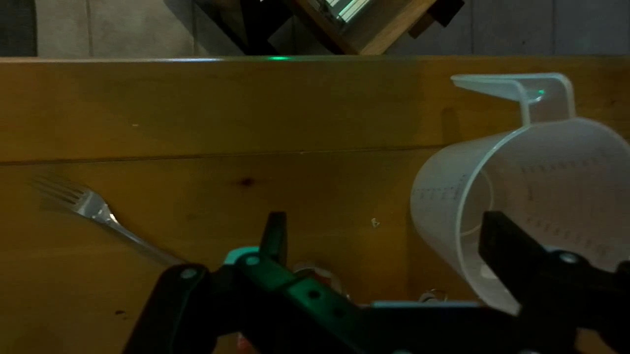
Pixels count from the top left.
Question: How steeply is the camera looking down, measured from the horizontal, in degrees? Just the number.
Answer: 82

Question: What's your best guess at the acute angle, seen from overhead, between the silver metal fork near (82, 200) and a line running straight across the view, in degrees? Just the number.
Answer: 30

